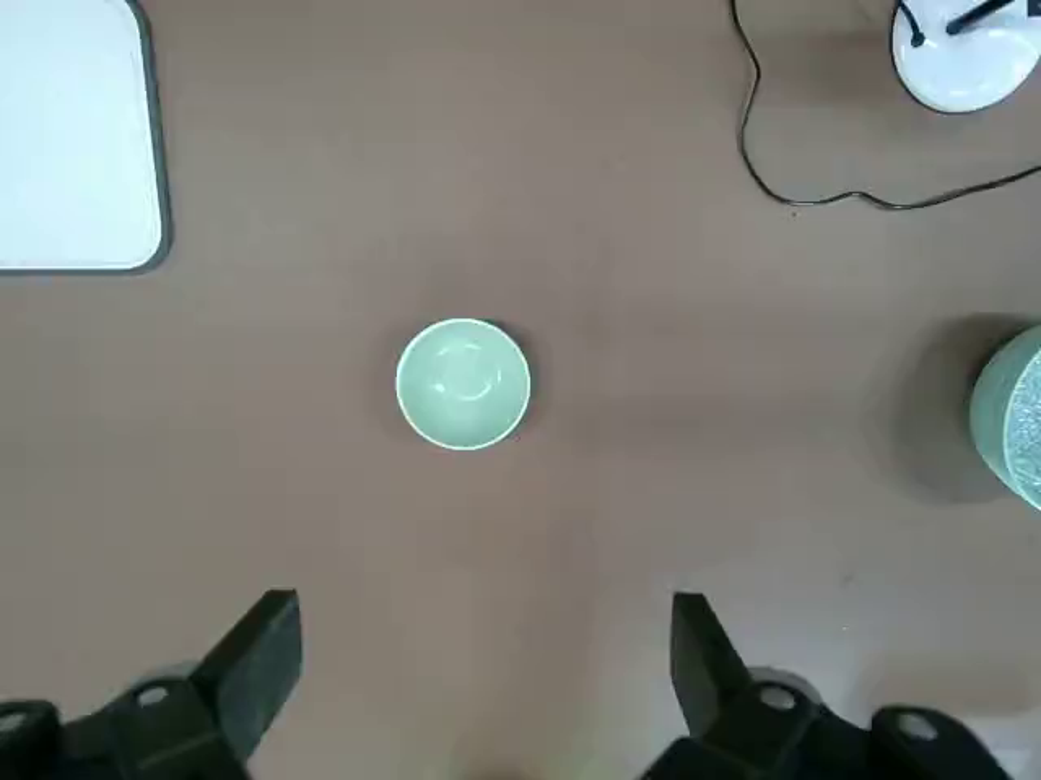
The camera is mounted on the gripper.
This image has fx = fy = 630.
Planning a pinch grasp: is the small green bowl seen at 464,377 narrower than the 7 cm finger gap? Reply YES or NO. NO
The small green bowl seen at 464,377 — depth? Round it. The depth is 60 cm.
